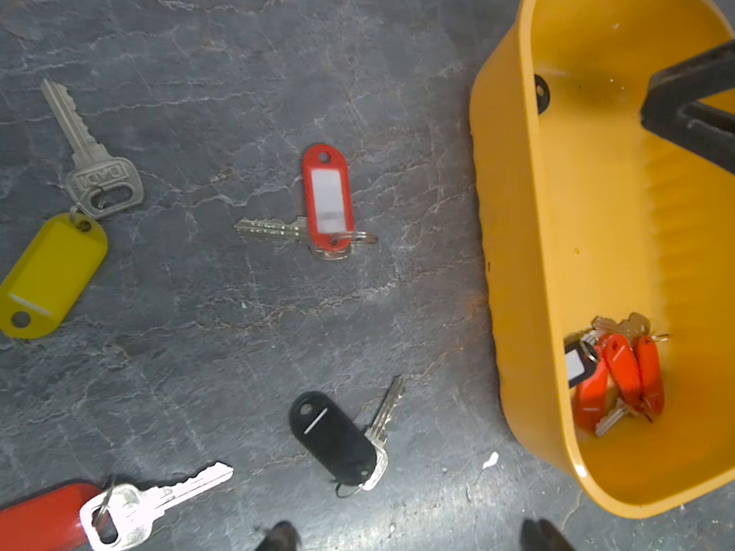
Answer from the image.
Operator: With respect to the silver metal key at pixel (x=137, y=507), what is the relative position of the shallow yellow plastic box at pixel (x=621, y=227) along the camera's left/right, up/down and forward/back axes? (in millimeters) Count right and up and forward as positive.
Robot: 251, 124, 114
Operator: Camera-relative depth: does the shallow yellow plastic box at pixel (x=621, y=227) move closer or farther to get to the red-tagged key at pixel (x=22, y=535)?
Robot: closer
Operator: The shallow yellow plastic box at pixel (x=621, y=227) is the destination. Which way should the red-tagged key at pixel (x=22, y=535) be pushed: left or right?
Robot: right
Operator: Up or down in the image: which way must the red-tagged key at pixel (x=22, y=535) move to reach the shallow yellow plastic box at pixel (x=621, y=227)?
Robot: up
